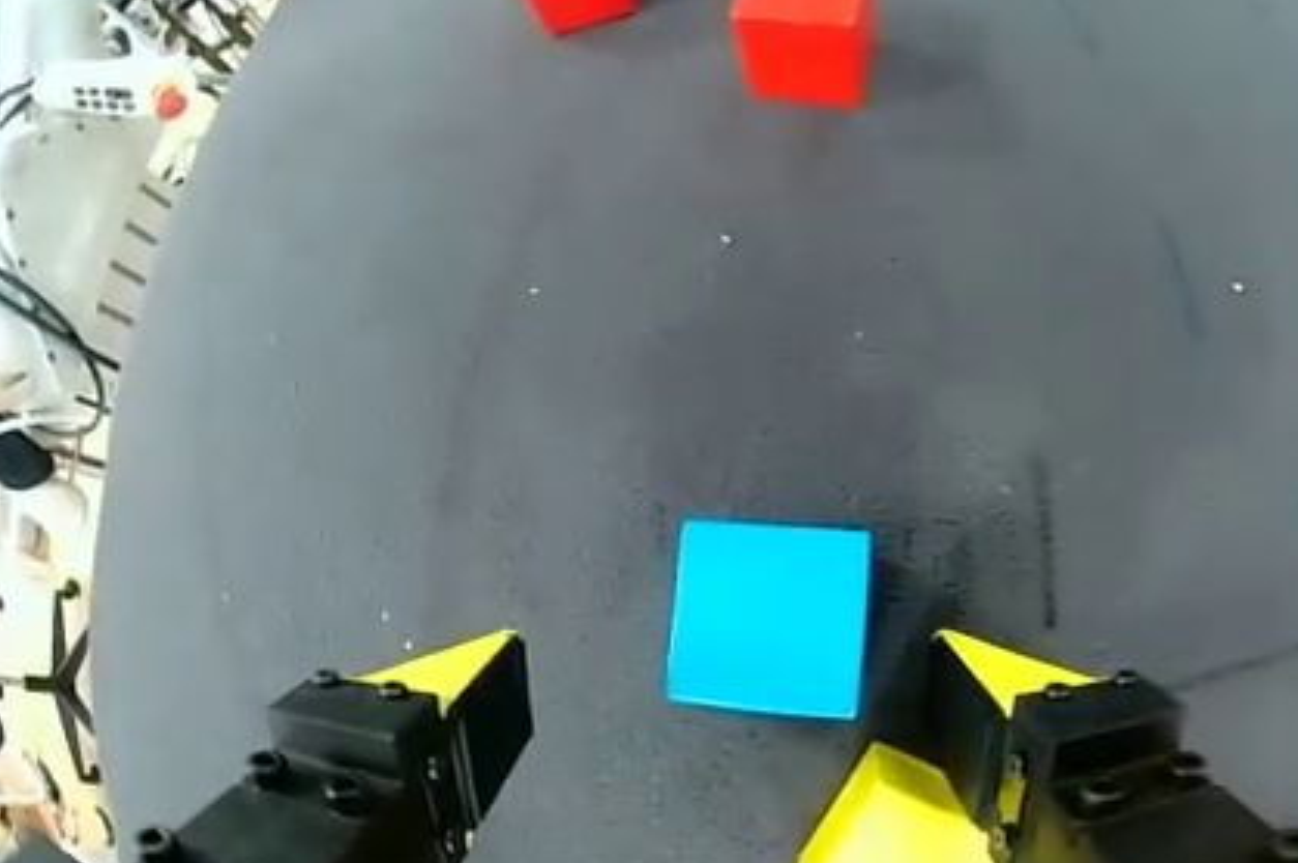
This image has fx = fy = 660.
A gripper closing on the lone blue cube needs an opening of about 3.0 centimeters.
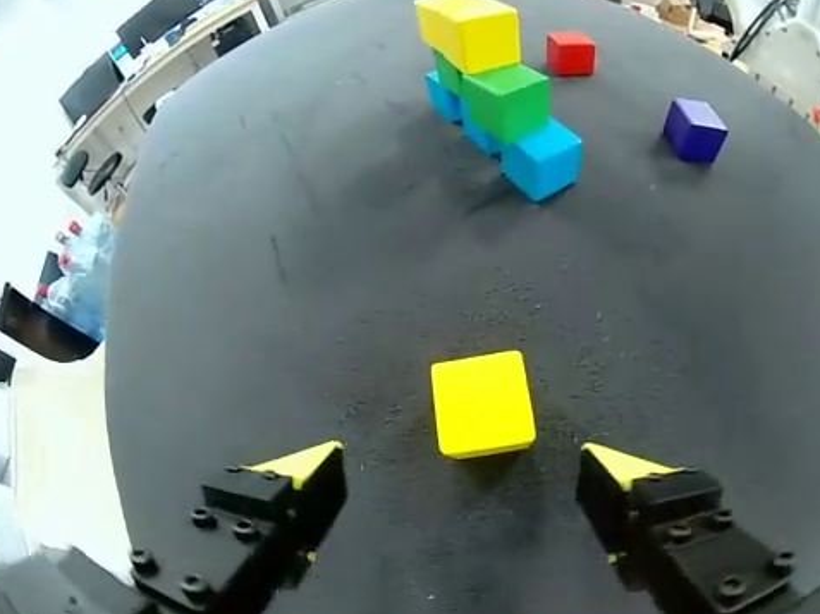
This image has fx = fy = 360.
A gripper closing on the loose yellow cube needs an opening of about 3.1 centimeters.
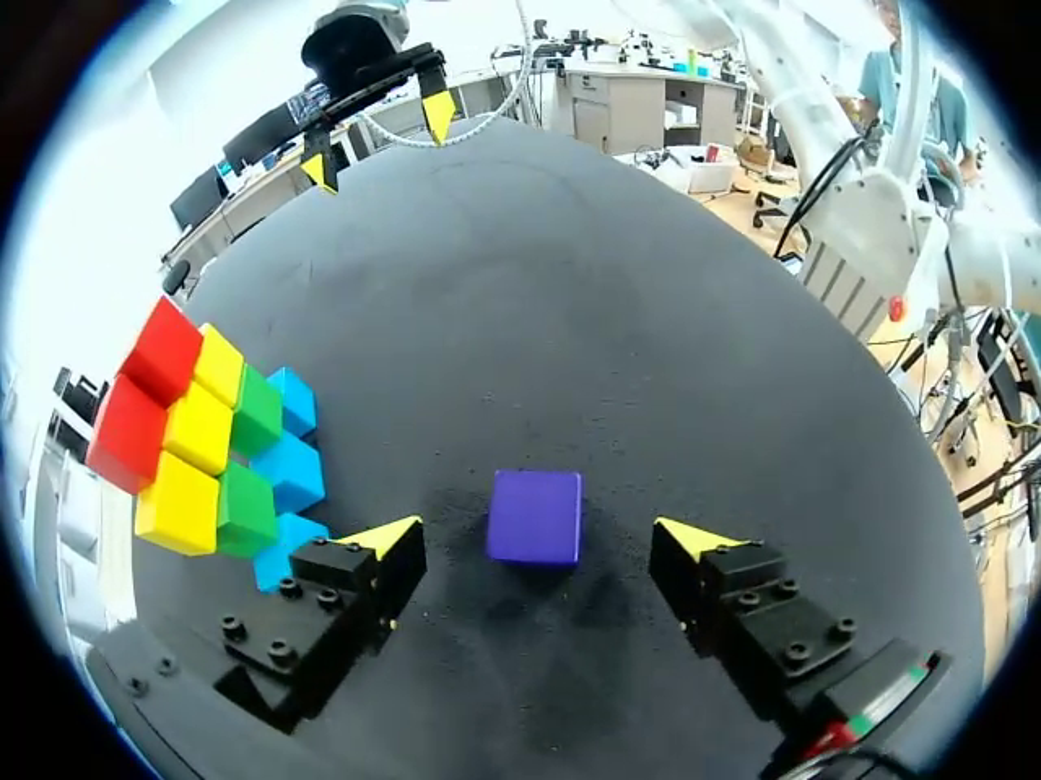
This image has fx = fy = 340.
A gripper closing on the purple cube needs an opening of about 3.0 centimeters.
